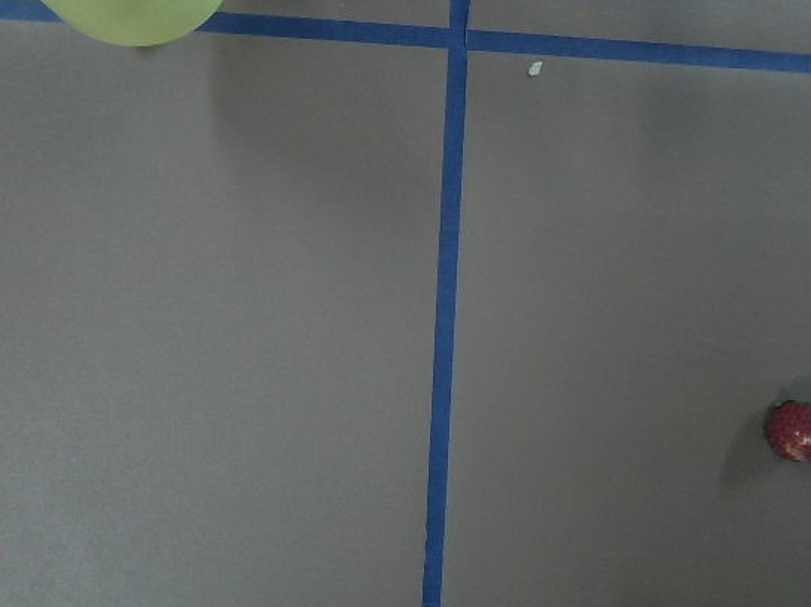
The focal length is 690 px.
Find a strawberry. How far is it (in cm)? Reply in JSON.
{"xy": [798, 435], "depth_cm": 34.6}
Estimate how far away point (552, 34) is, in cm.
34.5
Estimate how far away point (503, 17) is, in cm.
34.2
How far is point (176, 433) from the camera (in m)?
0.344
